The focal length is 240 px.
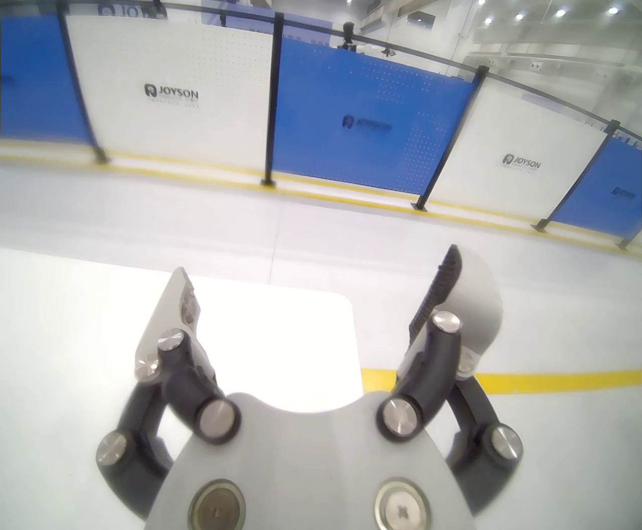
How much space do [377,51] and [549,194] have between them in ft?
7.15

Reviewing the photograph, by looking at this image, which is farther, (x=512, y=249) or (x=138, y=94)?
(x=512, y=249)

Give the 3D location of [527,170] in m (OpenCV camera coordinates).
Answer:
(1.956, -0.784, 2.120)

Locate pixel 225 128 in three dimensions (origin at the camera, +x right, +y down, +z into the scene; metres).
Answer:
(-0.715, -1.001, 1.876)

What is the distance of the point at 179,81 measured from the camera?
1658 millimetres

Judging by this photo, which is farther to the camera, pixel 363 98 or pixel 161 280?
pixel 363 98

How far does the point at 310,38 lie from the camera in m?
1.54

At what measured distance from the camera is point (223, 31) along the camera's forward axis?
1481 millimetres

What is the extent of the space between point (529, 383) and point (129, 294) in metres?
1.58

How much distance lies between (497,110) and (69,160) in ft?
11.47

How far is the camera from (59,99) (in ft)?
5.50

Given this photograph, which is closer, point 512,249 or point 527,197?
point 512,249

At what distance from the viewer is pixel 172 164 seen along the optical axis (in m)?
2.04

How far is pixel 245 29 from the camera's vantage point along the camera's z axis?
4.870 feet

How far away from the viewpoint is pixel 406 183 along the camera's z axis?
2188 millimetres

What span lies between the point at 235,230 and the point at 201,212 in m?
0.31

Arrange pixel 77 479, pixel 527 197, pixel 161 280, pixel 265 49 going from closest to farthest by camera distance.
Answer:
pixel 77 479 < pixel 161 280 < pixel 265 49 < pixel 527 197

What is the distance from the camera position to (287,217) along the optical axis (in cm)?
177.5

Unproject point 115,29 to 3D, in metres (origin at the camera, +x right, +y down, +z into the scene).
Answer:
(-1.336, -1.503, 1.433)

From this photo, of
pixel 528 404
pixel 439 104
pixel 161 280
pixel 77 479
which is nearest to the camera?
pixel 77 479

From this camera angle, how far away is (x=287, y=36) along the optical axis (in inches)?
59.60

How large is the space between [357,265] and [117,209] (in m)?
1.63

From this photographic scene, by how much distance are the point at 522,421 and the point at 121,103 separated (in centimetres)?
309.6
